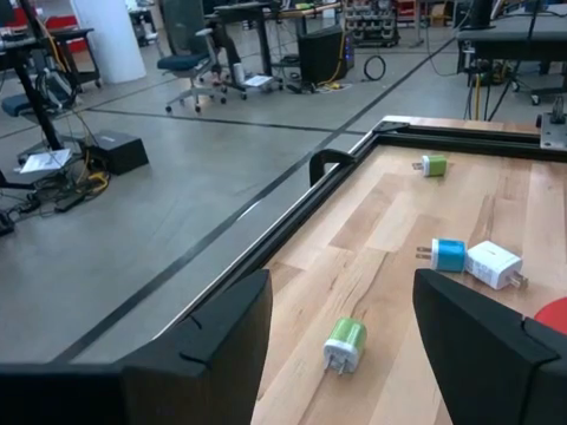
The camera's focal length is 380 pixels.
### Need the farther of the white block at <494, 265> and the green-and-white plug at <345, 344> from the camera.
the white block

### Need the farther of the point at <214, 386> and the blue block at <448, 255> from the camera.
the blue block at <448, 255>

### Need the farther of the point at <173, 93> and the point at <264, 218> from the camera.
the point at <173, 93>

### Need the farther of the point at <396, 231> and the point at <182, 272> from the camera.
the point at <182, 272>

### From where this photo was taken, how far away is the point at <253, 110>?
3.957m

